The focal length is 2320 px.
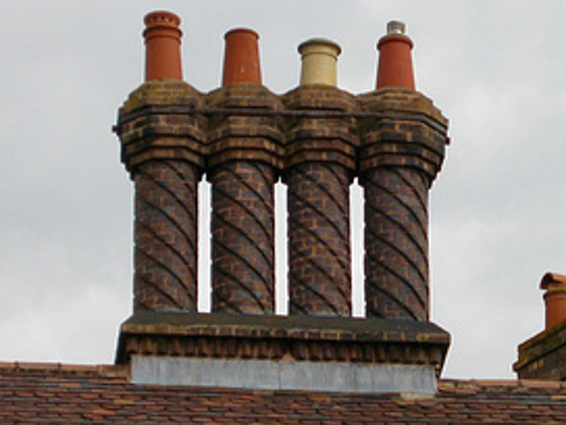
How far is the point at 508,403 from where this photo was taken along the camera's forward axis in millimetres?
17518

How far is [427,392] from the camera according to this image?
58.3ft

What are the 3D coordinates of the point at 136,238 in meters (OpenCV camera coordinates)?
(-1.18, 0.21, 18.77)

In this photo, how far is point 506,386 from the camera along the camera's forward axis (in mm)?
17784

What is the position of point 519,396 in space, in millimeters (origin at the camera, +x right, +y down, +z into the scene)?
(1796, 1402, 17608)

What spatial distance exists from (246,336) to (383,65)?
3.03 m

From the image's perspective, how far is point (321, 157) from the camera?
18950mm

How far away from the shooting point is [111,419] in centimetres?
1697

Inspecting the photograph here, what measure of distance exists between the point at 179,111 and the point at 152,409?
2878mm

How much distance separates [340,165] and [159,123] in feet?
4.96

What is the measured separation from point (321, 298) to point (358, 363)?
85 cm

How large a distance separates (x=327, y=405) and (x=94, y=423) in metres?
1.81

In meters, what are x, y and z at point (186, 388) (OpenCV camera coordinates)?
(-0.73, 1.34, 17.70)

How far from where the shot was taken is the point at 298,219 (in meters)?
18.9

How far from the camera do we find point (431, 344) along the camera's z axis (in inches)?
705

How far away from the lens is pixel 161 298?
18.4 m

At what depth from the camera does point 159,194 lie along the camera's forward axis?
18.8 m

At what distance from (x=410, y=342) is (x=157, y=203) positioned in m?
2.43
